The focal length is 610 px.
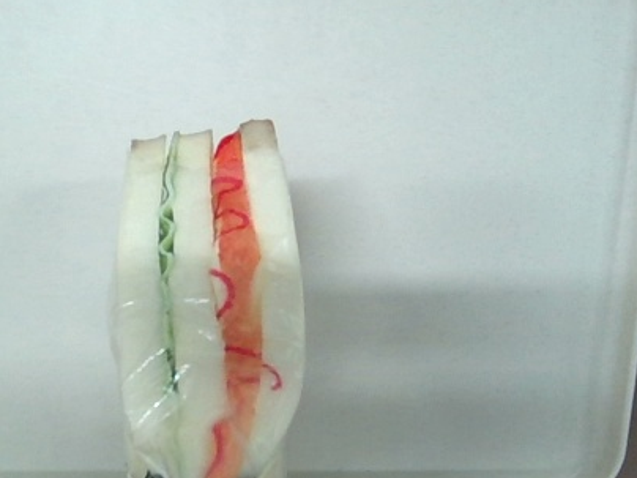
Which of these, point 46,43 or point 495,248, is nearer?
point 46,43

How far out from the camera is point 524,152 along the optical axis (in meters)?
0.292

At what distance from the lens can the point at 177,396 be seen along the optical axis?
0.136 meters

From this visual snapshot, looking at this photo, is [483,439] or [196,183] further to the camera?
[483,439]

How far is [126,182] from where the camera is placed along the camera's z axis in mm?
167

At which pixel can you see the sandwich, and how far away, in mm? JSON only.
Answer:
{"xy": [207, 332], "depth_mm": 142}

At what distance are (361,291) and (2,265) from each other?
0.558 feet

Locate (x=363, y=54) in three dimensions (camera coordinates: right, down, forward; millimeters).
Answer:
(19, -80, 280)

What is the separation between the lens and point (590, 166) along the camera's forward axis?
0.296 meters

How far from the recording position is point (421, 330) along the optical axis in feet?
0.977

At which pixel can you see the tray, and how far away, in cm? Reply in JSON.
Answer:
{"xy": [502, 221], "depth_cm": 29.5}

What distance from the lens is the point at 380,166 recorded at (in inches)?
11.28

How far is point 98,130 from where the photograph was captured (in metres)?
0.271

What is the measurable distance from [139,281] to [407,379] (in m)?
0.186

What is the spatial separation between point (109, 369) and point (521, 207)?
0.209 meters

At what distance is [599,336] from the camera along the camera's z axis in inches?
12.09

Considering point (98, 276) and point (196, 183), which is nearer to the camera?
point (196, 183)

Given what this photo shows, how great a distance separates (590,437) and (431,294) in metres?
0.112

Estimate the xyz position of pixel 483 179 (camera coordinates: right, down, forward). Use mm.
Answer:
(74, -27, 292)
